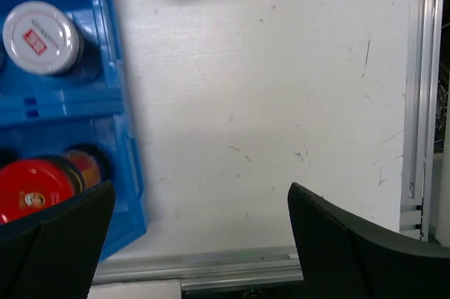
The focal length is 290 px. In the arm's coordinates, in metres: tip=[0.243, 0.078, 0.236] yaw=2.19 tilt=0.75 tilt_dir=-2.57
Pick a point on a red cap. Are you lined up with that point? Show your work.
Red cap: pixel (30, 189)
Going straight down, the gripper lands at: (199, 144)
Error right in the picture ≈ -0.137 m
Error up in the picture ≈ -0.023 m
Picture right, in the arm's axes = (cos(yaw), sin(yaw)) = (cos(2.19), sin(2.19)) = (-0.580, 0.814)
Picture up, in the arm's axes = (-sin(yaw), cos(yaw)) = (-0.814, -0.580)
Move = error right × picture right + error up × picture up = -0.137 × (-0.580, 0.814) + (-0.023) × (-0.814, -0.580) = (0.098, -0.098) m
New position = tip + move = (0.243, 0.078) + (0.098, -0.098) = (0.341, -0.020) m
Distance to move = √(0.098² + (-0.098)²) = 0.139 m
Lined up (within 0.02 m)? 0.139 ≥ 0.02, so no
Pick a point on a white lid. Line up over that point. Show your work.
White lid: pixel (42, 37)
Going straight down, the gripper lands at: (199, 144)
Error right in the picture ≈ -0.138 m
Error up in the picture ≈ 0.104 m
Picture right, in the arm's axes = (cos(yaw), sin(yaw)) = (cos(2.19), sin(2.19)) = (-0.580, 0.814)
Picture up, in the arm's axes = (-sin(yaw), cos(yaw)) = (-0.814, -0.580)
Move = error right × picture right + error up × picture up = -0.138 × (-0.580, 0.814) + 0.104 × (-0.814, -0.580) = (-0.005, -0.173) m
New position = tip + move = (0.243, 0.078) + (-0.005, -0.173) = (0.238, -0.095) m
Distance to move = √((-0.005)² + (-0.173)²) = 0.173 m
Lined up to begin with (within 0.02 m)? 0.173 ≥ 0.02, so no
